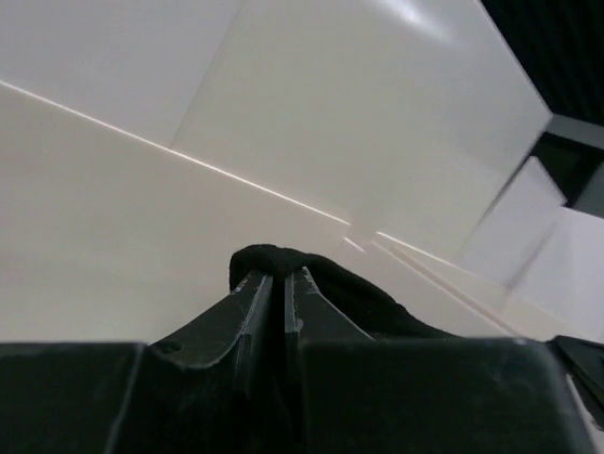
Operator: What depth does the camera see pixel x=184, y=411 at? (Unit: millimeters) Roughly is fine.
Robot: Roughly 51 mm from the viewpoint.
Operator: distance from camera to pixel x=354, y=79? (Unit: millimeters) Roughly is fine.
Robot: Estimated at 918 mm.
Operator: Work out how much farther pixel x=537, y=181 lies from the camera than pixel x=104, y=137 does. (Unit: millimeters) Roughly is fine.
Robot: Approximately 837 mm.
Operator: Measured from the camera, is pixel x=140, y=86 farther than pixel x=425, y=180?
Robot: no
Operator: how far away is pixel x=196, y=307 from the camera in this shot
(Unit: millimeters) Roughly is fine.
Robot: Maybe 944 mm.
